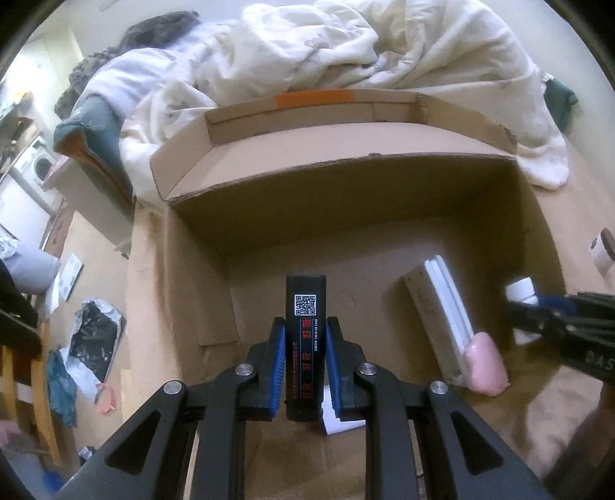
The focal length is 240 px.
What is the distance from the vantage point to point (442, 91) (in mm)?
255

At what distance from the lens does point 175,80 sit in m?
0.21

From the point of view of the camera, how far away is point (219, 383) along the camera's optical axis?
0.221 ft

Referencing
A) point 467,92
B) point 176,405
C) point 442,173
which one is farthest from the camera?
point 467,92

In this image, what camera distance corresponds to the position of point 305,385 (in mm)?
102

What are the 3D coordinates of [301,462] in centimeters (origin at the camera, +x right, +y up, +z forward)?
(-0.3, -17.8, 15.4)

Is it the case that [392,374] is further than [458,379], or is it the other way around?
[458,379]

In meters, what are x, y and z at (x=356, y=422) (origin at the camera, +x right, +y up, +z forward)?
(0.041, -0.126, 0.151)

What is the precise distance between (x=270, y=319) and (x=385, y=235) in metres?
0.13

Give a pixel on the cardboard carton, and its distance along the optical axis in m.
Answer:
[346, 185], 0.143 m

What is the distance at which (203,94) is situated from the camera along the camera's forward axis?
227 mm

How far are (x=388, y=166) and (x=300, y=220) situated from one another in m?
0.08

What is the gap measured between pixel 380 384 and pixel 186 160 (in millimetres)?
192

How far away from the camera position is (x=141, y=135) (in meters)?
0.23

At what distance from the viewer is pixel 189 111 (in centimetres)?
22.1

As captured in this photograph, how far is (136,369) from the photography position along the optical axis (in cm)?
21.1

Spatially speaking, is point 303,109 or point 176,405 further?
point 303,109

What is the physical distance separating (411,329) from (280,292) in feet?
0.41
